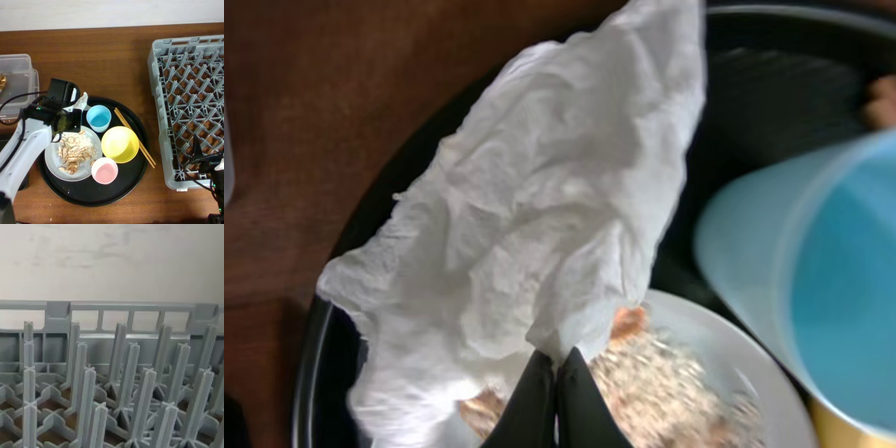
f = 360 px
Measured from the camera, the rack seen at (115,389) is 45.1 cm away.
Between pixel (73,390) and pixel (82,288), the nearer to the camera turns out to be pixel (73,390).
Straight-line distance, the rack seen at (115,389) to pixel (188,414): 10.3 cm.
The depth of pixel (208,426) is 40.7 cm.
